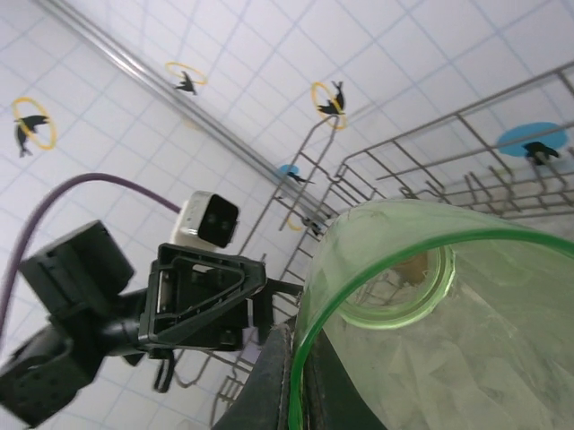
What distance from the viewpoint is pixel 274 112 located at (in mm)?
721

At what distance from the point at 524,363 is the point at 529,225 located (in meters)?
0.39

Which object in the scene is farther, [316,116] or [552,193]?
[316,116]

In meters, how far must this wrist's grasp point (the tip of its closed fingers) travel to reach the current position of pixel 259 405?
0.04

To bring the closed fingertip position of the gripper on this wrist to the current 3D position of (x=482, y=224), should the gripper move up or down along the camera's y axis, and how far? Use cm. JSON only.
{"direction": "up", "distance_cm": 3.3}

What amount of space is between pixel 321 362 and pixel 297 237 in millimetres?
895

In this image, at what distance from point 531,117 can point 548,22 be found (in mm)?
130

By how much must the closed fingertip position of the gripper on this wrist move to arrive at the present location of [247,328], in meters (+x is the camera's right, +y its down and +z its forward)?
(-0.041, 0.068, 0.223)

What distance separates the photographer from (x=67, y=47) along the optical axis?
75.5 cm

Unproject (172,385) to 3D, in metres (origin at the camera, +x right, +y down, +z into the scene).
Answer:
(-0.264, 0.382, 0.781)

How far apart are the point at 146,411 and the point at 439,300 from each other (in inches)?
31.91

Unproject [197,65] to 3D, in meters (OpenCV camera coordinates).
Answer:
(-0.189, -0.305, 0.712)

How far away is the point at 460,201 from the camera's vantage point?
570mm

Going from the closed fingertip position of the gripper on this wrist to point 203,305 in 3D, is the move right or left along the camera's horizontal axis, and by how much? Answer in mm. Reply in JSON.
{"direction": "left", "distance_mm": 57}

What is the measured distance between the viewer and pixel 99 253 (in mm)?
288

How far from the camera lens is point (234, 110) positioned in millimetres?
787

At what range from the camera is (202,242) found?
303mm

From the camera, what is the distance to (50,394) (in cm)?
28.4

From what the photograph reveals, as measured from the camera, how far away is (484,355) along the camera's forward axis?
0.418 feet

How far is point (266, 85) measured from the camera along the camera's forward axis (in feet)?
2.17

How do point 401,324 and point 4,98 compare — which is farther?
point 4,98

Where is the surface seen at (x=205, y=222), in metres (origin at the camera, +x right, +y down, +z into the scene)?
(-0.072, 0.006, 0.299)

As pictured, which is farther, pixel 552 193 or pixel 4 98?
pixel 4 98

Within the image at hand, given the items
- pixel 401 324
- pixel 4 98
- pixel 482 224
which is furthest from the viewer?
pixel 4 98

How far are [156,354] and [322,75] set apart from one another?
477mm

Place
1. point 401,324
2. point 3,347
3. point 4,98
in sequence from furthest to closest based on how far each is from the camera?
point 4,98, point 3,347, point 401,324

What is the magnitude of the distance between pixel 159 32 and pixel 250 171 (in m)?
0.38
